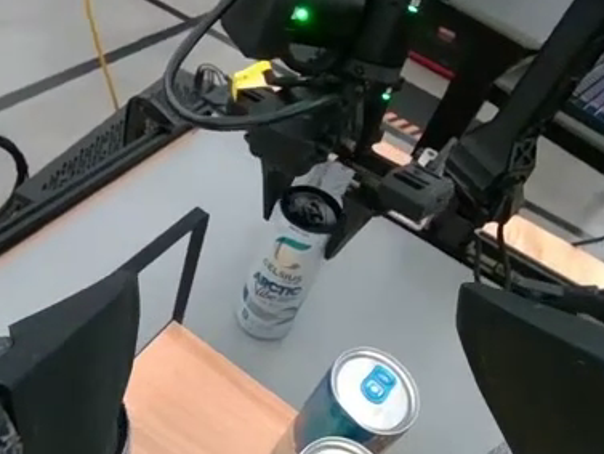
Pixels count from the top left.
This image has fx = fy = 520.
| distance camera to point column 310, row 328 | 53.0cm |
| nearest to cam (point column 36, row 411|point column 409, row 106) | point column 36, row 411 |
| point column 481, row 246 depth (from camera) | 66.4cm |
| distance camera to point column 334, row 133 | 33.1cm |
